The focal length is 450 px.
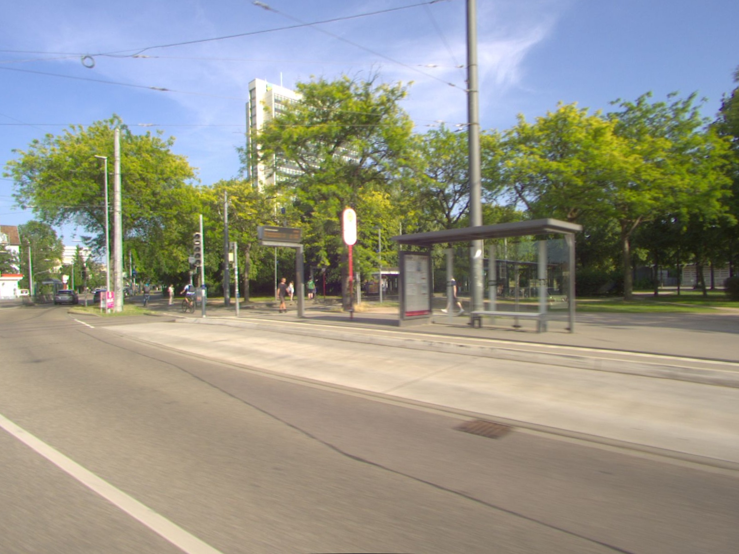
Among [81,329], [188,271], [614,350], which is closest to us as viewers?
[614,350]

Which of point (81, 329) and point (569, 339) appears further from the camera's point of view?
point (81, 329)

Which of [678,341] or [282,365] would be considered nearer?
[282,365]

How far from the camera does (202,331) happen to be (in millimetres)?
14147

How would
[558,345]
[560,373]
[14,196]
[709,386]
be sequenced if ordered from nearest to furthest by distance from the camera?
[709,386], [560,373], [558,345], [14,196]

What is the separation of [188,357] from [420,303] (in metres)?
6.52

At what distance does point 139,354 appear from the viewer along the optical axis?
10.1 m

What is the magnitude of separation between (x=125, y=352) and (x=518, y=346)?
8.67 meters

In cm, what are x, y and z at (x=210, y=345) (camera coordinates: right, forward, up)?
(-396, 1118, -165)

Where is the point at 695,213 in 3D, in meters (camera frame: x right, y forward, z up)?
(21.93, 31.17, 4.07)

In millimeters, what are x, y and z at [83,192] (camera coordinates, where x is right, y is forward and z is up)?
(-18145, 28385, 5161)

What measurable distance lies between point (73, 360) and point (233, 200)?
2733 cm

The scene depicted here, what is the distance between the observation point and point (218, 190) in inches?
1407

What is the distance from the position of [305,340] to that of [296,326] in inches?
60.8

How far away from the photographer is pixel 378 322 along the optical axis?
14274 millimetres

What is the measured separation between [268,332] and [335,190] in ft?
30.5

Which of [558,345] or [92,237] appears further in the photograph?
[92,237]

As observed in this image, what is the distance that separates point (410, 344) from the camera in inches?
388

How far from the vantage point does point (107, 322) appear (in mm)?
19048

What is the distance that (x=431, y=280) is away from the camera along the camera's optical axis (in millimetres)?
13630

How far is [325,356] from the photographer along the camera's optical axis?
9258 mm

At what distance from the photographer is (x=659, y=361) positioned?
7.06 meters

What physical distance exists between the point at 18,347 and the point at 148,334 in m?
3.26
